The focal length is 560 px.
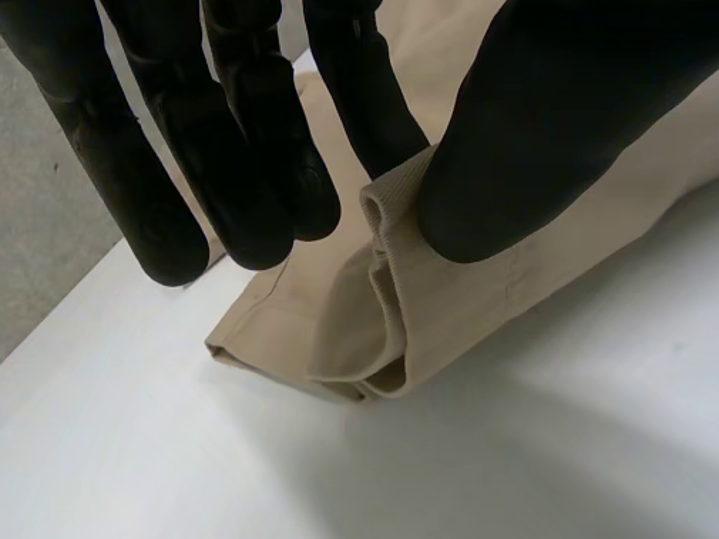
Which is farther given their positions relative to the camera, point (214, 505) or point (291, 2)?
point (291, 2)

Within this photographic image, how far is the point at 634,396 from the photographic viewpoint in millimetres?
173

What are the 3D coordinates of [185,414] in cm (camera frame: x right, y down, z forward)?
(-9.7, 8.1, 30.4)

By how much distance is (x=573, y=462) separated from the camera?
170mm

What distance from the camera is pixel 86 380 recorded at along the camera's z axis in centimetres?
41.1

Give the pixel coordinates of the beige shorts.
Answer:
[464, 315]

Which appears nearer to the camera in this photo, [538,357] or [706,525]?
[706,525]

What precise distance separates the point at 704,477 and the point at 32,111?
2.015 feet

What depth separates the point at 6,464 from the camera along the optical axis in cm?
39.6

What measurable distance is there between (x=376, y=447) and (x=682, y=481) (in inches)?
4.02

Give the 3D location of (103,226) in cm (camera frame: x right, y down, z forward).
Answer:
(-28.5, -4.8, 60.3)

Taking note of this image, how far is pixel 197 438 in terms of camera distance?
284mm

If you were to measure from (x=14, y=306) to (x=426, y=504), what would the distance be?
54.6 cm

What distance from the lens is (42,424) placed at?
40.7 centimetres

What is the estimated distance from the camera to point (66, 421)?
1.267ft

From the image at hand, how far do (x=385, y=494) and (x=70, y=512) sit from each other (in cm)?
21.2

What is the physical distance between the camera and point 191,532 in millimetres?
241

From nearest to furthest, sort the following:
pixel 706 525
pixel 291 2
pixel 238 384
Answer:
pixel 706 525
pixel 238 384
pixel 291 2
